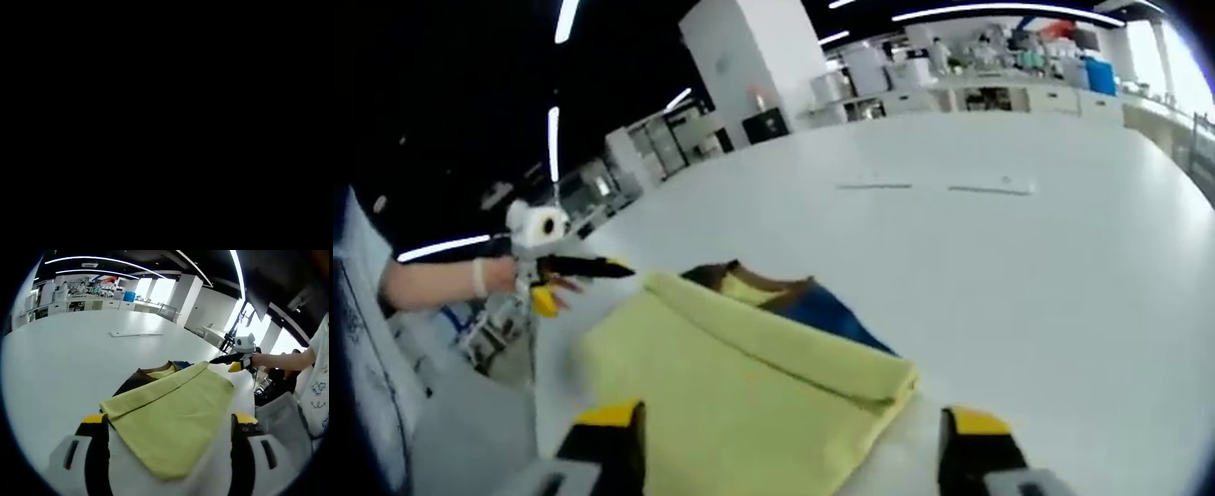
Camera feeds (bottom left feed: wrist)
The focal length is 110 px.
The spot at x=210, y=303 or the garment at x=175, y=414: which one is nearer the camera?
garment at x=175, y=414
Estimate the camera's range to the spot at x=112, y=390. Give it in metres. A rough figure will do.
0.19
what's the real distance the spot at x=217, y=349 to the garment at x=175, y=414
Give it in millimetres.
743
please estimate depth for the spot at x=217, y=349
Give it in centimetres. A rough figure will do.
79
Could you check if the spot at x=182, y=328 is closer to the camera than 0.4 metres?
No
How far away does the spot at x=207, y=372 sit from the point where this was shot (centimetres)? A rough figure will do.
37
